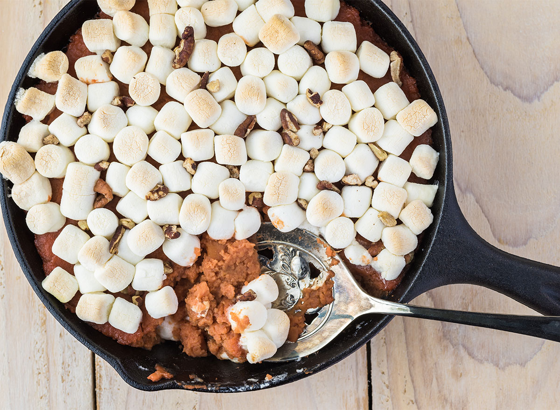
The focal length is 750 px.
**Tell me the distance between the pecan at (184, 48) and the toasted marshmallow at (248, 25).**
Looks like 31 mm.

**Distance of the pecan at (184, 48) from the lens?**
I'd estimate 330 mm.

**Work out how far the toasted marshmallow at (248, 25) is from the camera's viewpoint.**
Around 334 mm.

**Length of the pecan at (184, 48) (longest side)?**
I'd say 20 mm.

**The mini marshmallow at (71, 95) — how wide is it in reality?**
It's about 14 mm across.

**Jaw opening for the pecan at (184, 48)?**
I'd put it at 7 mm.

